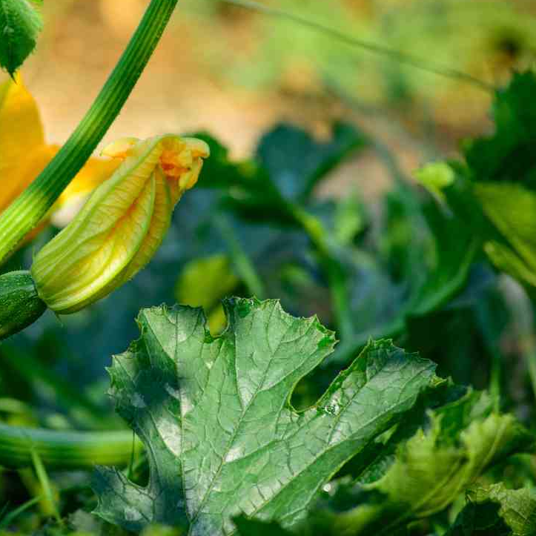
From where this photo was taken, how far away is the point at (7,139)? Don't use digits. Sixty-eight centimetres.
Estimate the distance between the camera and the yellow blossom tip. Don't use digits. Fifty-nine centimetres.
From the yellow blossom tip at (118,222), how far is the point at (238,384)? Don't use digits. Ten centimetres.
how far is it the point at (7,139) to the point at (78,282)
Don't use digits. Thirteen centimetres.
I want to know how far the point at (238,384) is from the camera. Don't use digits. Sixty-one centimetres.
